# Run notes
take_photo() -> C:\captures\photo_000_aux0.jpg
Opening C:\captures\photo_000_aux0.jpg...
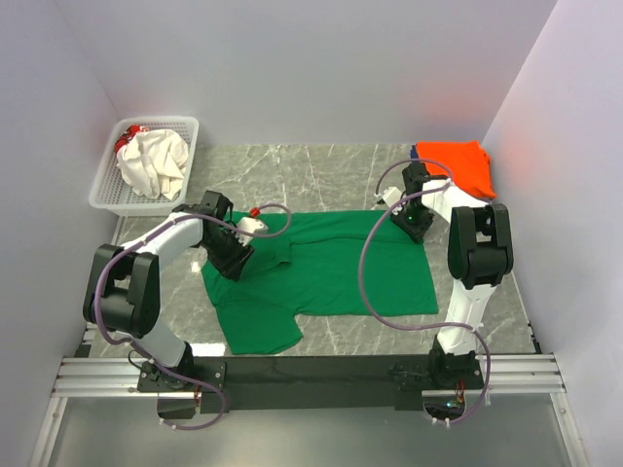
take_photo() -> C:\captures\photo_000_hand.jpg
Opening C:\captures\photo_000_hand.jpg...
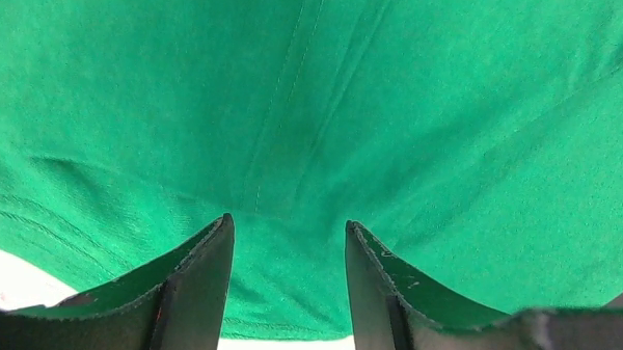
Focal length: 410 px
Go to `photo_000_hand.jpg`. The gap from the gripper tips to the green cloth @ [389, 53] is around 0.073 meters.
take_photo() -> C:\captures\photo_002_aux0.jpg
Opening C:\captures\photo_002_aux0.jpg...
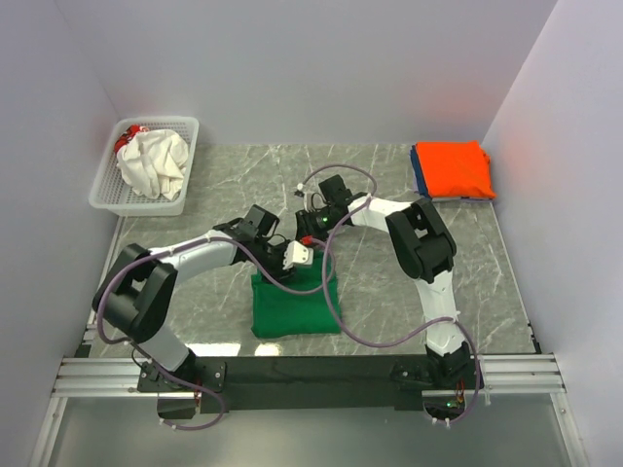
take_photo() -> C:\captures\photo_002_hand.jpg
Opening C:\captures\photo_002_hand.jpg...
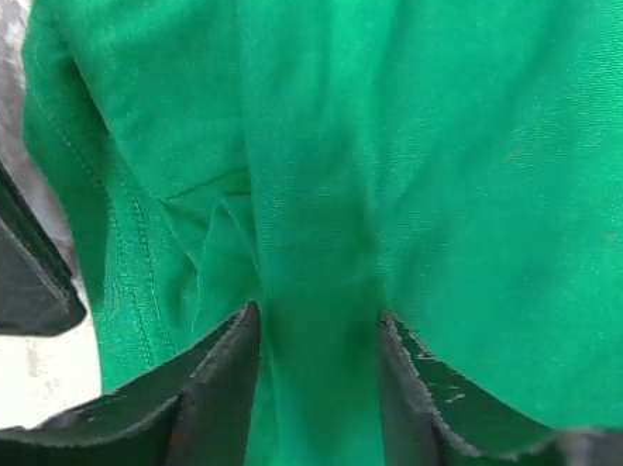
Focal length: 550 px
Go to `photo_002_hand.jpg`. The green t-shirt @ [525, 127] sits 0.074 meters from the gripper's fingertips.
